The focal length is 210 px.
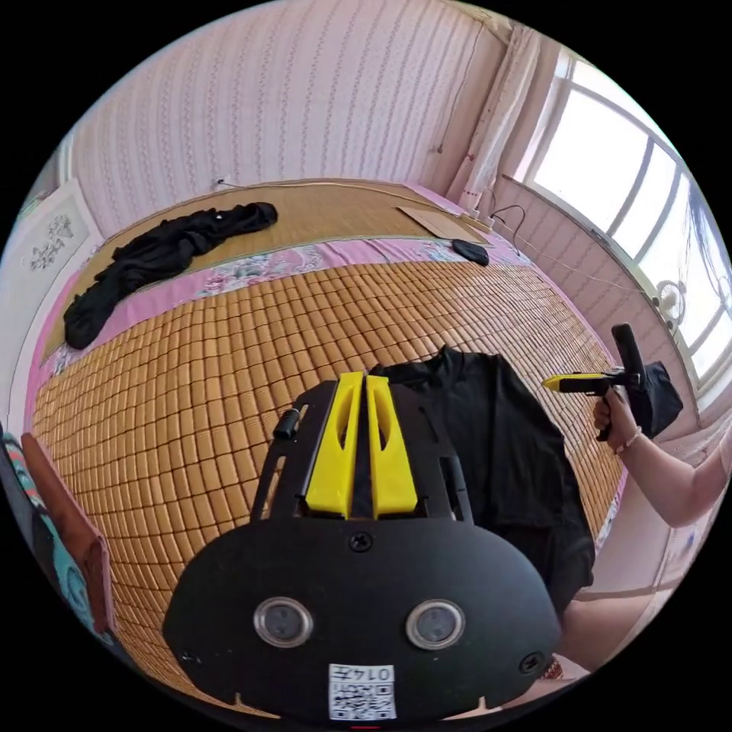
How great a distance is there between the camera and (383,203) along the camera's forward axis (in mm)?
853

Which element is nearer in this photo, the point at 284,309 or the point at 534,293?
the point at 284,309

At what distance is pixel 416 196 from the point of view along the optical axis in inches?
41.60

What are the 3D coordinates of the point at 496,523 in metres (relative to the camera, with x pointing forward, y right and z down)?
(0.249, 0.198, 0.234)

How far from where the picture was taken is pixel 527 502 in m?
0.27

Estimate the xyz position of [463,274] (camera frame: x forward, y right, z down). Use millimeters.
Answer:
(605, 306, -317)

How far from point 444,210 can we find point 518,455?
1.30 meters

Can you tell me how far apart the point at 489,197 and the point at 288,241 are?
71.59 inches

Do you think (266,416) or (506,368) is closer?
(266,416)

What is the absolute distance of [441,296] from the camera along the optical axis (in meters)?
0.51

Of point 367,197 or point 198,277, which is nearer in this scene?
point 198,277

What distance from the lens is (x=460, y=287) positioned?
55.9 cm

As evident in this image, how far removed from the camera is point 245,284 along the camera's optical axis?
16.71 inches

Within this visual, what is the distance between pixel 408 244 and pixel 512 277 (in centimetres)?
45.8

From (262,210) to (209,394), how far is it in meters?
0.68

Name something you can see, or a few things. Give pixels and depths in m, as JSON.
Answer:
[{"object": "black short sleeve", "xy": [503, 451], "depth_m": 0.321}, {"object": "cardboard sheet", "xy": [430, 217], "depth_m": 0.851}, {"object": "bamboo mat", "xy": [191, 366], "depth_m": 0.301}]

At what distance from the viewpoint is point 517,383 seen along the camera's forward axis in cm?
38.6

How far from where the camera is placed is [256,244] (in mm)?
520
